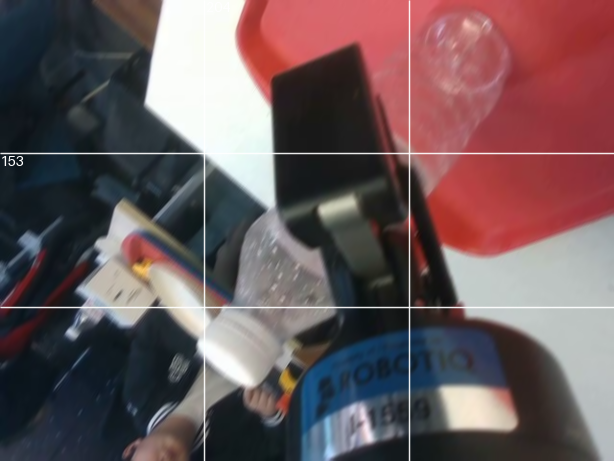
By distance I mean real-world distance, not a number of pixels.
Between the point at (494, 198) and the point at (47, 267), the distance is 2.56 metres.
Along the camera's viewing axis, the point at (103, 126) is 2.18 metres out.
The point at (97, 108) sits 2.17 metres from the camera.
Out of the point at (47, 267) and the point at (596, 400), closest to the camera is the point at (596, 400).
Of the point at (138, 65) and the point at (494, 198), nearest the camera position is the point at (494, 198).
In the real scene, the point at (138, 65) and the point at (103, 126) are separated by 0.88 metres, point to point.
